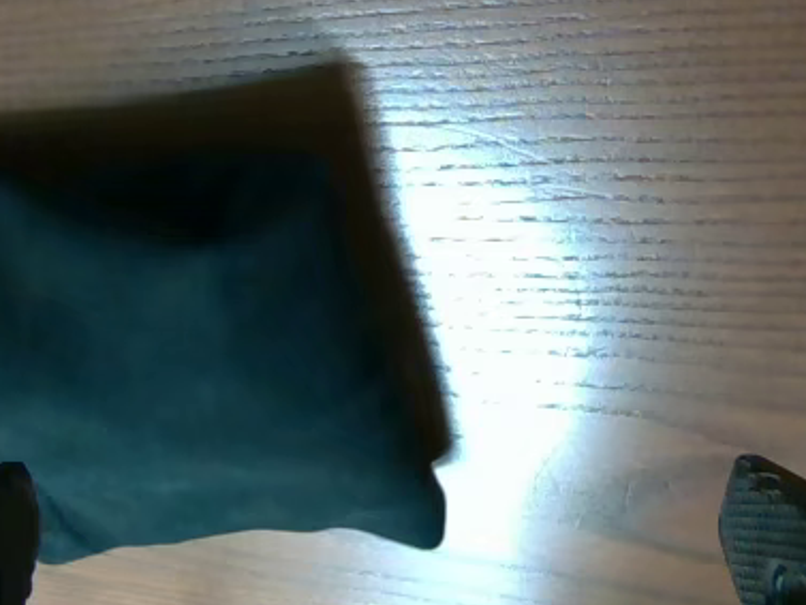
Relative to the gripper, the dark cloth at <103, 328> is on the left.
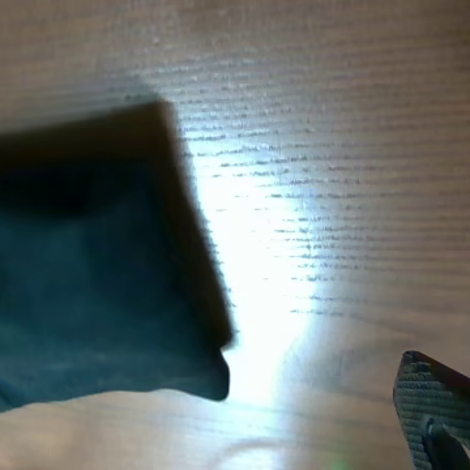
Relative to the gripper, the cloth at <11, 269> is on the left.
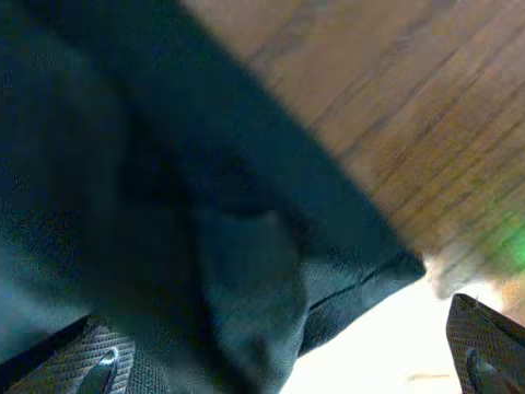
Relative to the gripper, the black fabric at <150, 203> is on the left.
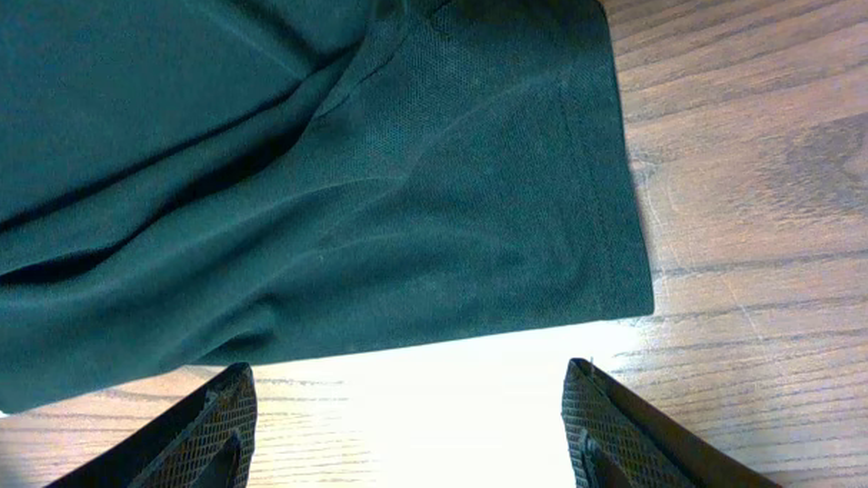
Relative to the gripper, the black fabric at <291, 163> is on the left.
